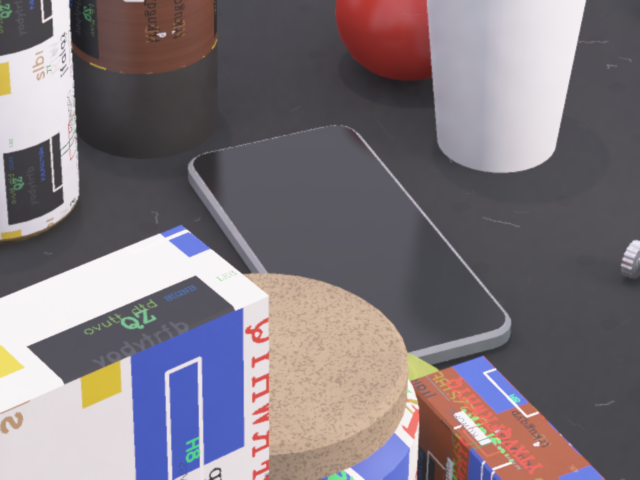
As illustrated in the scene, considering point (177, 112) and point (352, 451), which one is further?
point (177, 112)

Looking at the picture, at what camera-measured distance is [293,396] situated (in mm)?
654

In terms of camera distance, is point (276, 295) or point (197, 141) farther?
point (197, 141)

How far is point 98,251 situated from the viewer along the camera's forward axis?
910 mm

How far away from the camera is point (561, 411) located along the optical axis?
0.833 m

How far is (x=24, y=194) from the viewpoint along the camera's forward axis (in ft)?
2.950

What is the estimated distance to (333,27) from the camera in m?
1.053

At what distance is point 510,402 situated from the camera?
0.703m

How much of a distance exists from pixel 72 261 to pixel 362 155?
0.128 m

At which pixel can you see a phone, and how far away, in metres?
(349, 236), 0.906 metres

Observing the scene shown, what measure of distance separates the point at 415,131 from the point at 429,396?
0.960 ft

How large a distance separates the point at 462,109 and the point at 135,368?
41.3cm

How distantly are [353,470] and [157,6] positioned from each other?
32.1 cm

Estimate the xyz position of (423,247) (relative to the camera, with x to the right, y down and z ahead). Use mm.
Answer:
(39, 3, 900)

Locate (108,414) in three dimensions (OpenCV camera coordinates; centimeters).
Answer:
(-4.9, 4.1, 55.3)

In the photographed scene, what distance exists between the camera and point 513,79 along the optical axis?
928 millimetres

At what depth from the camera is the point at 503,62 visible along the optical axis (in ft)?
3.026

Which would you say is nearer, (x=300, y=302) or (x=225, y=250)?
(x=300, y=302)
